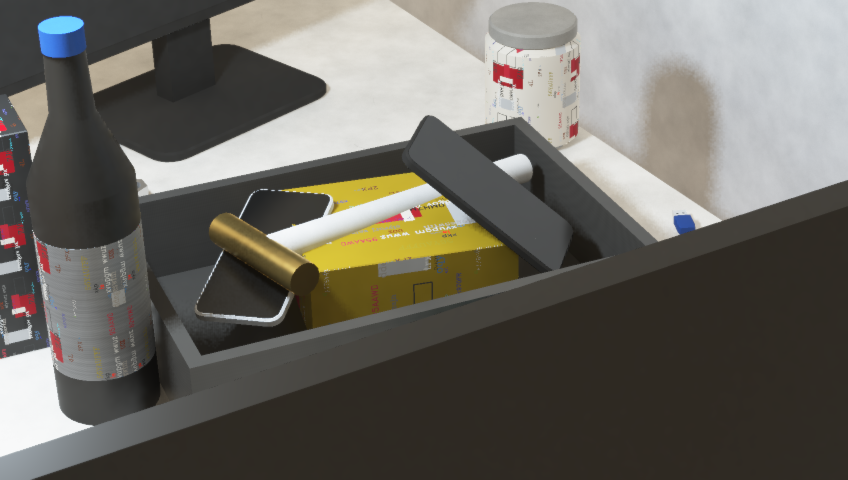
How far does the phone @ 488,195 lie from the point of view of this shot? I need it in meters. Answer in JSON.
Answer:
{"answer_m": 1.38}
Estimate the camera's range to the hammer @ 313,234. I need it in meters. Answer in JSON.
Answer:
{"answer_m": 1.38}
Based on this photo, what's the distance between the point at 354,209 and the hammer @ 313,234? I need it in meters. Answer in JSON.
Answer:
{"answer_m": 0.05}
From the camera, how far is the plug @ 683,221? I need it in meters. Answer in JSON.
Answer:
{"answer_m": 1.53}
Can you estimate how far the plug @ 683,221 is from the phone @ 488,195? I need it in meters. Answer in JSON.
Answer:
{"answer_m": 0.23}
What is the distance between the camera and the point at 165,23? I need it in meters. Answer in JSON.
Answer:
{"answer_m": 1.70}
Tell me how far into the scene the point at 12,91 sits, measured from the camera. I need it in meters. Answer in JSON.
Answer:
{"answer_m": 1.60}
Checking: how far is the monitor @ 181,82 from my camera right now? I need it in meters. Answer in JSON.
Answer:
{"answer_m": 1.76}
